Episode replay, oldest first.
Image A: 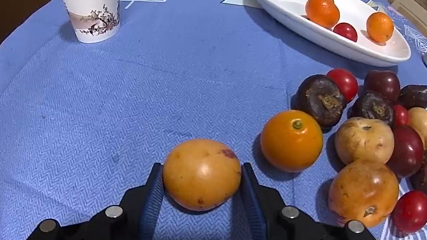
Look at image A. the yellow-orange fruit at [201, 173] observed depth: 102 millimeters.
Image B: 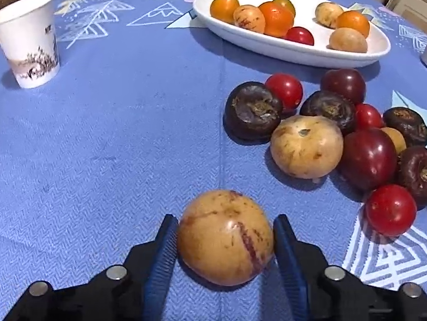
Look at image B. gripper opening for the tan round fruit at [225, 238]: 43 millimeters.
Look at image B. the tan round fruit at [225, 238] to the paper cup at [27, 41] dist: 243 millimeters.
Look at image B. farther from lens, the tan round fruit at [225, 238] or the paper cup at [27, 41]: The paper cup.
